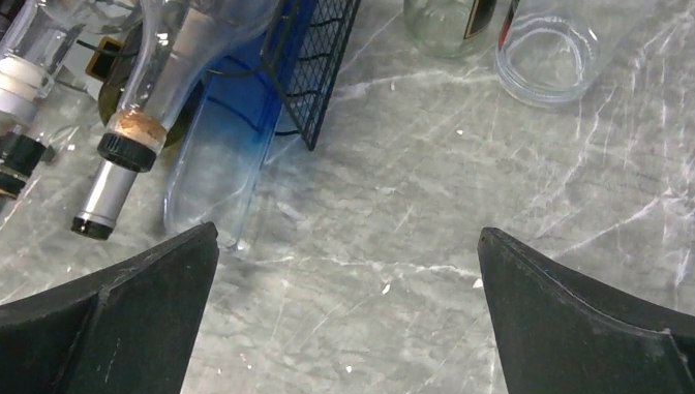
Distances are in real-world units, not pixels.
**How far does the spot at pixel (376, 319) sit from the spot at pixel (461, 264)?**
3.2 inches.

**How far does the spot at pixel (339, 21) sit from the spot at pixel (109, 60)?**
8.4 inches.

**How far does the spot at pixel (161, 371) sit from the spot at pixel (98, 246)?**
13.4 inches.

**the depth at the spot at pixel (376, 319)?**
14.3 inches.

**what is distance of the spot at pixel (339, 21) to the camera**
17.2 inches.

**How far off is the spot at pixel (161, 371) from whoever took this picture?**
4.4 inches.

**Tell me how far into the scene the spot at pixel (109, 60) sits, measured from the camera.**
15.6 inches.

